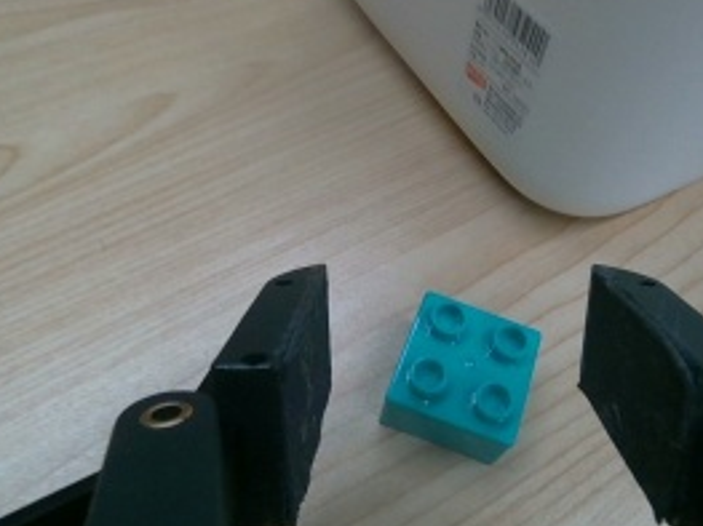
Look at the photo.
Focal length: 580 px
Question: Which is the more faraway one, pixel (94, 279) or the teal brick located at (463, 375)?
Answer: pixel (94, 279)

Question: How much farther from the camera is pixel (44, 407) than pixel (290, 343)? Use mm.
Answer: 68 millimeters

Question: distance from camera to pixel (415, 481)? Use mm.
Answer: 141 millimeters

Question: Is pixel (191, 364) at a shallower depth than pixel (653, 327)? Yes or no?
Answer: no

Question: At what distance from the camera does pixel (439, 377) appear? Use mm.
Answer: 135 millimeters

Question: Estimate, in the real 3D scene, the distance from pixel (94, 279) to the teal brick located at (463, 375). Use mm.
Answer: 105 millimeters

